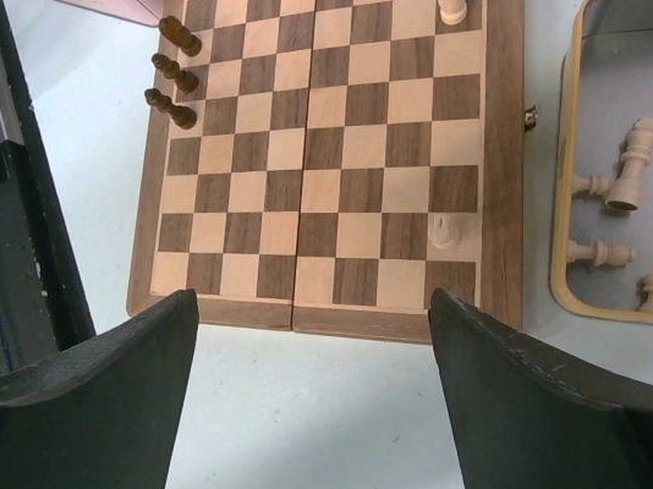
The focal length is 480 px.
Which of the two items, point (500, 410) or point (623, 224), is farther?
point (623, 224)

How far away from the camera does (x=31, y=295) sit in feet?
1.424

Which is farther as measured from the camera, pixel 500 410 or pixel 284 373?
pixel 284 373

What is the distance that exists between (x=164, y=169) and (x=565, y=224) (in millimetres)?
287

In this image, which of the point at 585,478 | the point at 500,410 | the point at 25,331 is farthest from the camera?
the point at 25,331

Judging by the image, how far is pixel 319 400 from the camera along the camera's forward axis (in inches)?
13.12

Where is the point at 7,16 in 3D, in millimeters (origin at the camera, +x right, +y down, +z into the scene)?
(-353, -253, 516)

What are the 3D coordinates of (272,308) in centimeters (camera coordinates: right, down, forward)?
(-3.7, 4.4, 32.8)

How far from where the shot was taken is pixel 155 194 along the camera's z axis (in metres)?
0.376

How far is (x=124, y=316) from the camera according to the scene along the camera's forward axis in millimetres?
399

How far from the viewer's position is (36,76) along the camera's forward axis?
0.482 m

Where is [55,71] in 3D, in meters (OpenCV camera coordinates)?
(-0.274, -0.175, 0.473)

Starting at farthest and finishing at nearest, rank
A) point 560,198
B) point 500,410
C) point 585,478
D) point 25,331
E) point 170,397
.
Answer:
point 25,331
point 560,198
point 170,397
point 500,410
point 585,478

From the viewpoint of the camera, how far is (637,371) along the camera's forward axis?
0.902 ft

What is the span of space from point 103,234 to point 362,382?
0.263 m

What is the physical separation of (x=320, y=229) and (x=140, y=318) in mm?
215

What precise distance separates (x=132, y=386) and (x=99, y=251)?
36.1 centimetres

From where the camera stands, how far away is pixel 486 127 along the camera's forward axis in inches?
11.81

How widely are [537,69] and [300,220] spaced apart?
0.188 m

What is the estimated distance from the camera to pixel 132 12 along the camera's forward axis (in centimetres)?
42.4

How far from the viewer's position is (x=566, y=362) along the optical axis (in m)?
0.089

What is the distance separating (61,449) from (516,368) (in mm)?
76

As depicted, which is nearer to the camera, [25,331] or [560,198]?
[560,198]
